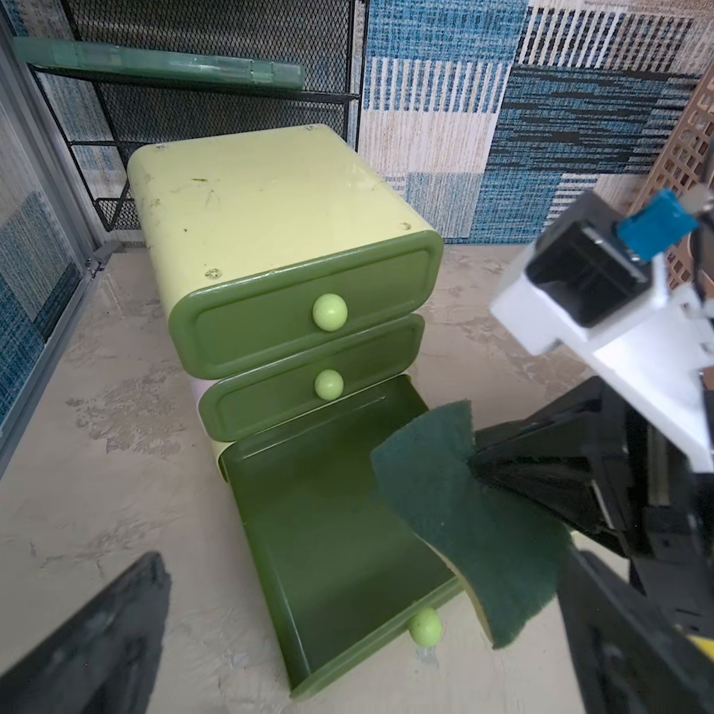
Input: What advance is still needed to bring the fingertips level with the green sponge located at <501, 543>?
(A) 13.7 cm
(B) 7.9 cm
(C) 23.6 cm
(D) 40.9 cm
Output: (B)
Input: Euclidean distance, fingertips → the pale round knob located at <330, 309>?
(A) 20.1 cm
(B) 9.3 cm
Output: (A)
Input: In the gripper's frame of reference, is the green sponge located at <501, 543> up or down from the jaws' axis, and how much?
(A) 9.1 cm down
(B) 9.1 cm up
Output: (A)
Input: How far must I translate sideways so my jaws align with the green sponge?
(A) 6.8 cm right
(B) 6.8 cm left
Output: (A)
